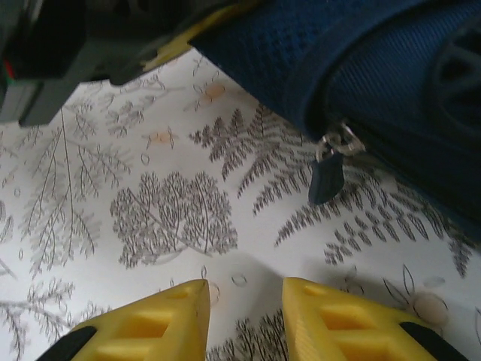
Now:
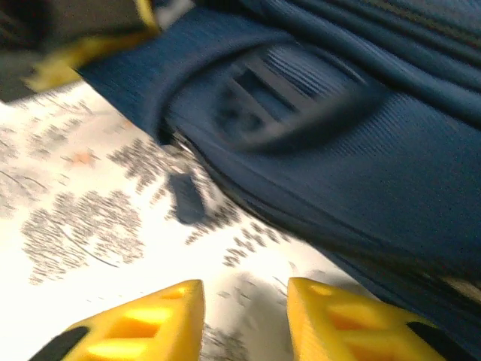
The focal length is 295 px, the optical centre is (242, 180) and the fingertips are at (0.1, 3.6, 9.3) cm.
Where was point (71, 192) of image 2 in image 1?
[154, 172]
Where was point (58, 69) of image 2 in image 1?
[175, 46]
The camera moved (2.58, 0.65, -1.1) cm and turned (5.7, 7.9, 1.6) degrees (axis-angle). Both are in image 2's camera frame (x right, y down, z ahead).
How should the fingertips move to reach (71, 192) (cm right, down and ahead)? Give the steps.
Same point in image 1: (154, 172)
Lens distortion: small
Without the rotation = (154, 172) rotated by (-5.7, -7.9, -1.6) degrees = (107, 205)
Disparity in x = 107 - 71 = 36 px
Pixels from centre = 107 - 242 = -135 px
Depth = (focal length · move right - pixels from centre · move ahead) / disparity = (295 · 2.58 - (-135) · (-1.1)) / 36 = (761.1 - 148.5) / 36 = 612.6 / 36 = 17.0 cm
Right of the camera = (x - centre x) · depth / focal length = (71 - 242) · 17.0 / 295 = -9.9 cm
Down from the camera = (y - centre y) · depth / focal length = (192 - 180) · 17.0 / 295 = 0.7 cm
Offset = (right, down, depth) - fingertips = (-9.9, 0.7, 17.0) - (0.1, 3.6, 9.3) = (-10.0, -2.9, 7.7) cm
Would the fingertips close on that exact spot? no
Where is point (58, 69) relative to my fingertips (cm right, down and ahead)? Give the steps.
Same point in image 1: (175, 46)
Lens distortion: small
Without the rotation = (175, 46) rotated by (-5.7, -7.9, -1.6) degrees = (131, 78)
Disparity in x = 131 - 58 = 73 px
Pixels from centre = 131 - 242 = -111 px
Depth = (focal length · move right - pixels from centre · move ahead) / disparity = (295 · 2.58 - (-111) · (-1.1)) / 73 = (761.1 - 122.1) / 73 = 639 / 73 = 8.8 cm
Right of the camera = (x - centre x) · depth / focal length = (58 - 242) · 8.8 / 295 = -5.5 cm
Down from the camera = (y - centre y) · depth / focal length = (69 - 180) · 8.8 / 295 = -3.3 cm
Offset = (right, down, depth) - fingertips = (-5.5, -3.3, 8.8) - (0.1, 3.6, 9.3) = (-5.6, -6.9, -0.5) cm
Would the fingertips close on that exact spot? no
